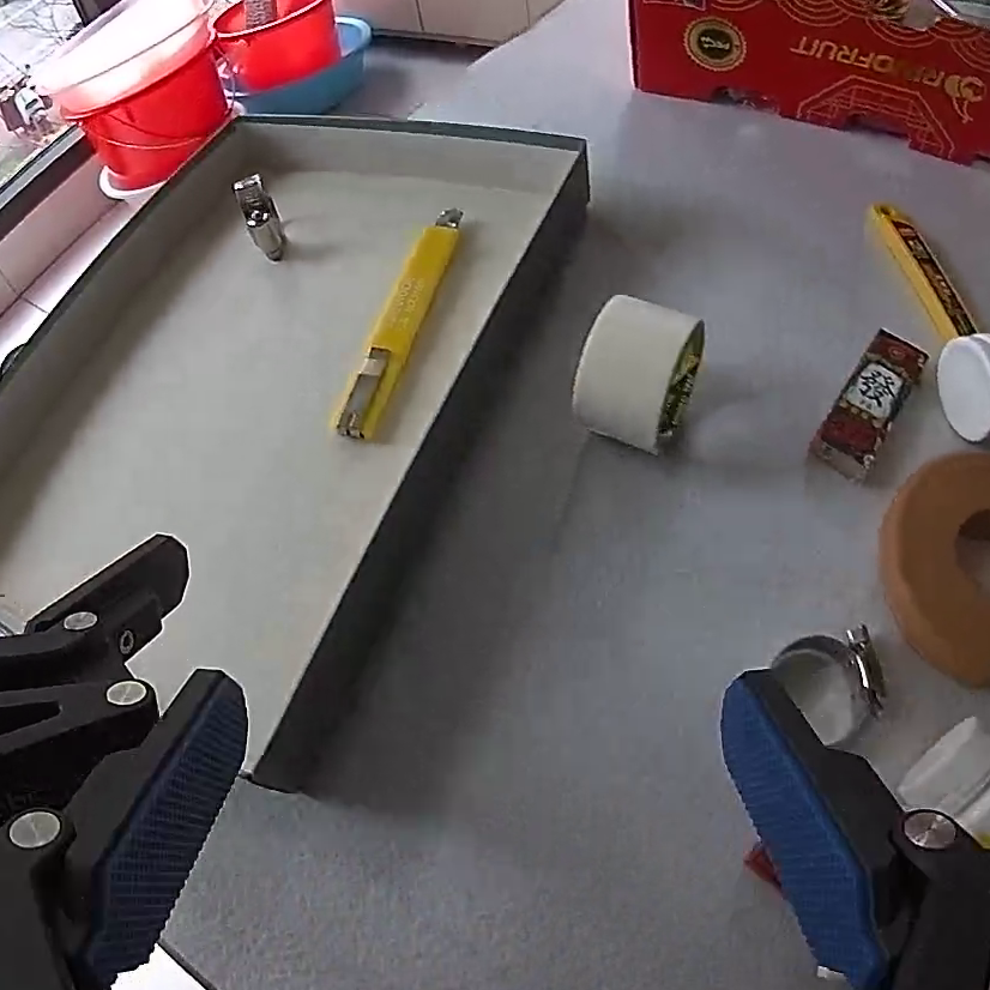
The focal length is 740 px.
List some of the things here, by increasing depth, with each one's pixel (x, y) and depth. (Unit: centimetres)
- metal hose clamp: [855, 655]; 20.1 cm
- white tape roll: [639, 363]; 22.5 cm
- yellow utility knife: [391, 342]; 28.5 cm
- red plastic bucket: [143, 138]; 116.1 cm
- blue plastic basin: [321, 91]; 139.4 cm

